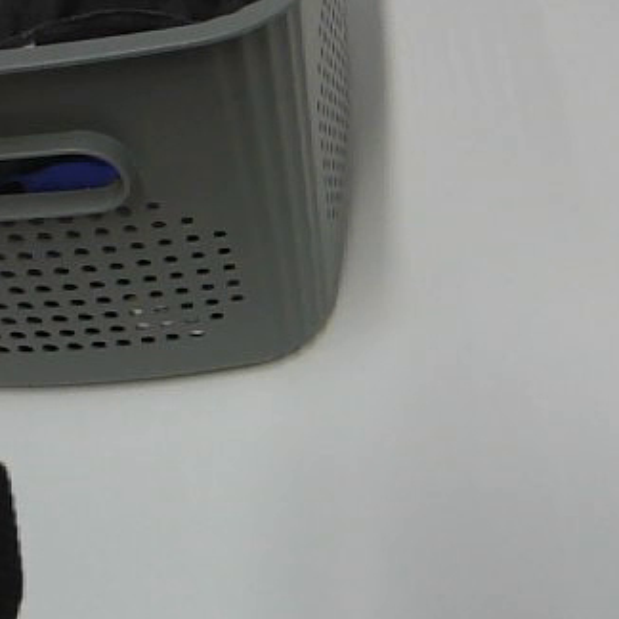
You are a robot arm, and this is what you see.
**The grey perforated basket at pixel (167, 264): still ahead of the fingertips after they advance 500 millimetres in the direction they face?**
Nope

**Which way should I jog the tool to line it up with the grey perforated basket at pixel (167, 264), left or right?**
Left

